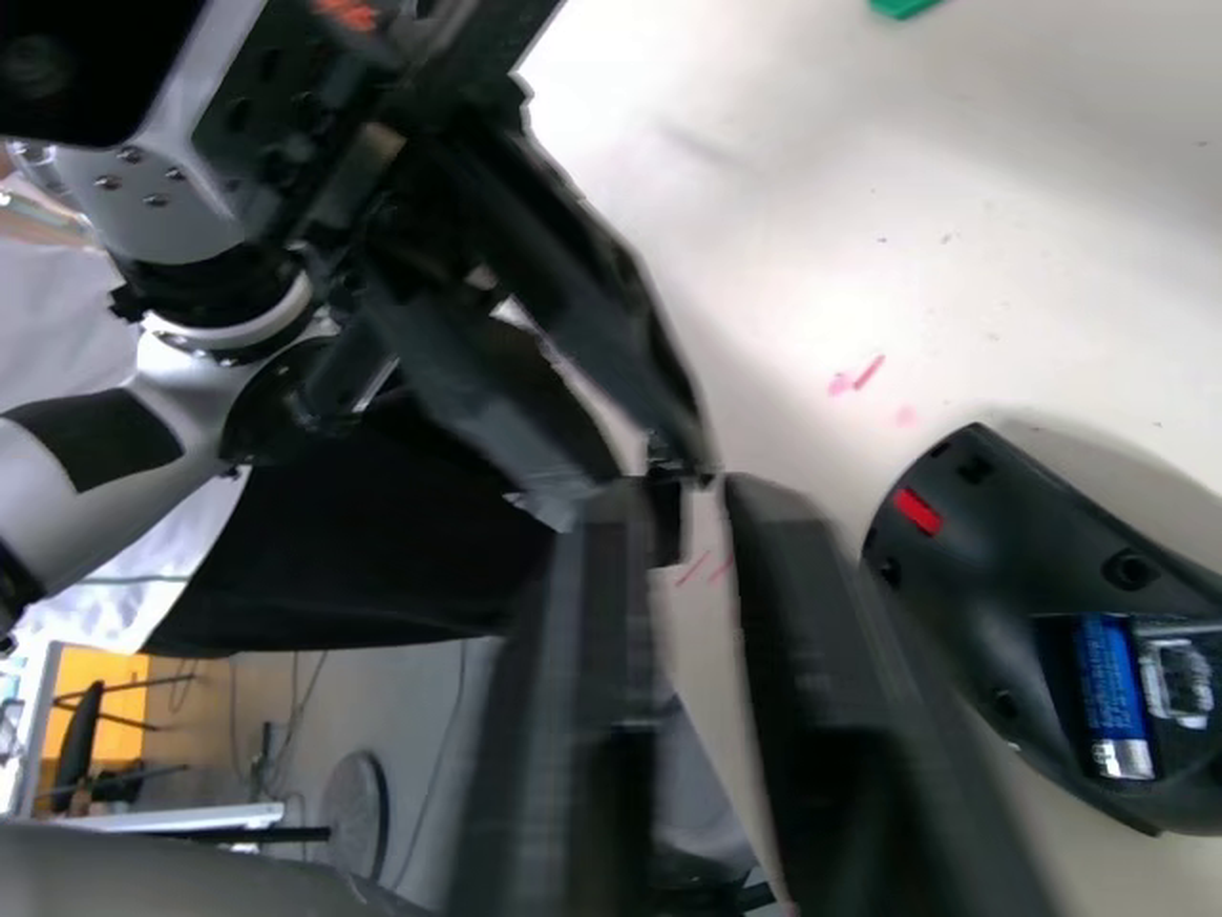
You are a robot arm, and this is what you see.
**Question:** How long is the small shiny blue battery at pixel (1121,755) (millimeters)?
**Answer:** 34 mm

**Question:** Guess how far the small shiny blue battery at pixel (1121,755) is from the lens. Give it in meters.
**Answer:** 0.158 m

